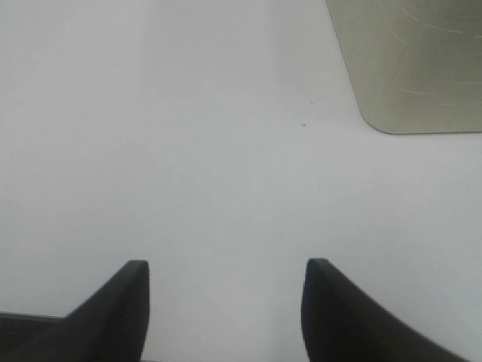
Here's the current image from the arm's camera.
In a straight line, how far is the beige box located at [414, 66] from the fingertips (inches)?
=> 11.7 inches
